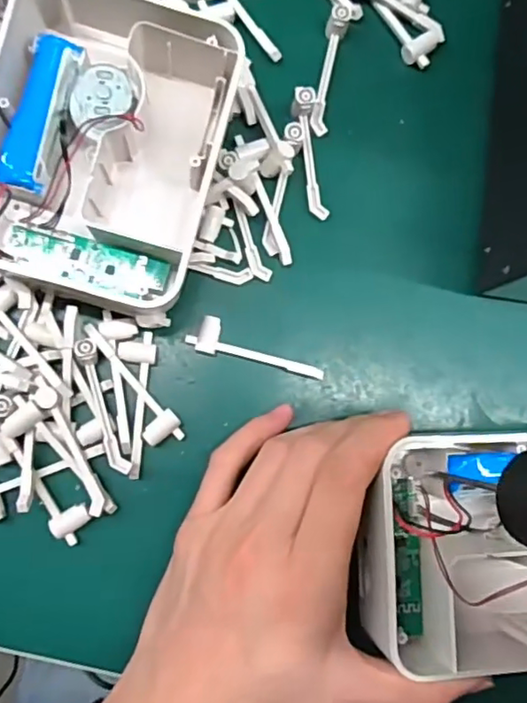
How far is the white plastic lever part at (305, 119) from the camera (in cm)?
30.3
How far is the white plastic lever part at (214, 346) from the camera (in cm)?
29.7
